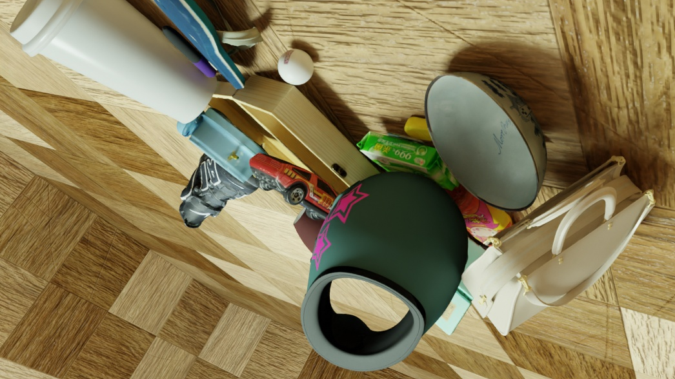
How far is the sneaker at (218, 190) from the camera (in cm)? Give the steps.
Opposite edges: (183, 221), (254, 176)
True span across the line of sight ≈ 14.6 cm
Span in the image = √((254 - 183)² + (221 - 176)²) = 84 px
Focal length ≈ 590 px
Depth = focal length × true span / span in the image = 590 × 14.6 / 84 = 102.5 cm
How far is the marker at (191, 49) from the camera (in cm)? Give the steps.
Opposite edges: (163, 26), (214, 76)
True span across the line of sight ≈ 8.9 cm
Span in the image = √((214 - 163)² + (76 - 26)²) = 71 px
Depth = focal length × true span / span in the image = 590 × 8.9 / 71 = 74.0 cm
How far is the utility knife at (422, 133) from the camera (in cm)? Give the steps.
Opposite edges: (406, 120), (549, 141)
True span across the line of sight ≈ 16.1 cm
Span in the image = √((549 - 406)² + (141 - 120)²) = 145 px
Depth = focal length × true span / span in the image = 590 × 16.1 / 145 = 65.5 cm
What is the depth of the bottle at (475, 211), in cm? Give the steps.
Opposite edges: (459, 184), (497, 233)
True span across the line of sight ≈ 8.3 cm
Span in the image = √((497 - 459)² + (233 - 184)²) = 62 px
Depth = focal length × true span / span in the image = 590 × 8.3 / 62 = 79.0 cm
